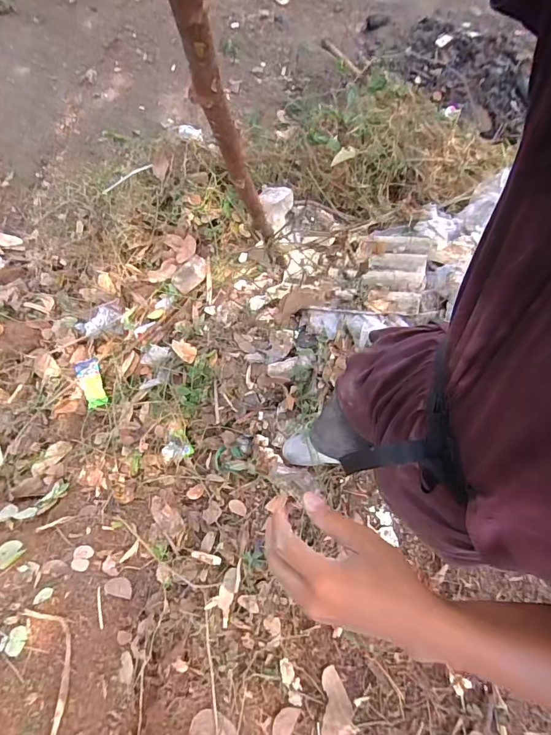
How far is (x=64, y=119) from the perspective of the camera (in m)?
1.975

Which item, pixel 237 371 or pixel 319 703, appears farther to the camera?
pixel 237 371

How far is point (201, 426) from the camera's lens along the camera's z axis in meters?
1.307

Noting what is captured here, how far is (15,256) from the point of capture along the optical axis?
1658 mm

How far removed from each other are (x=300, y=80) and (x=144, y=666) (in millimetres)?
2316

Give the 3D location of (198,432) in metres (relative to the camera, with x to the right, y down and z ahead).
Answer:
(-0.245, 0.206, 1.312)

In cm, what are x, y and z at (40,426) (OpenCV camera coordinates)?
(-76.2, 19.0, 133.7)

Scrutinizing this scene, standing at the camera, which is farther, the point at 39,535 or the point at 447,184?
the point at 447,184

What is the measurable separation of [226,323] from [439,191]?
853 millimetres

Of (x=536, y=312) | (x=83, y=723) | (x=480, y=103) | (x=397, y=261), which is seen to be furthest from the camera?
(x=480, y=103)

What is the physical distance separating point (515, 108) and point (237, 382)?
5.472 feet

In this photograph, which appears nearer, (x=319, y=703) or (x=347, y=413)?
(x=347, y=413)

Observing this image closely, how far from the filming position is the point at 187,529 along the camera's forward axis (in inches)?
45.85

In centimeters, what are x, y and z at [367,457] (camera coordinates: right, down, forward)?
(10.2, 10.0, 45.9)

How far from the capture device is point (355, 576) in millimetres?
338

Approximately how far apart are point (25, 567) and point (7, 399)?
1.782ft

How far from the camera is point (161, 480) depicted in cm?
124.1

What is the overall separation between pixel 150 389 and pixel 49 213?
0.882 meters

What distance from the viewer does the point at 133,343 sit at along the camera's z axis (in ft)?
4.665

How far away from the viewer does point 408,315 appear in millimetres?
1246

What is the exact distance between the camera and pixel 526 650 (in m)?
0.328

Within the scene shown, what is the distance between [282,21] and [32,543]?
8.234 feet

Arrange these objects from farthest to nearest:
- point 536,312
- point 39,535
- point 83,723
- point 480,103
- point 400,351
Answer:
point 480,103, point 39,535, point 83,723, point 400,351, point 536,312
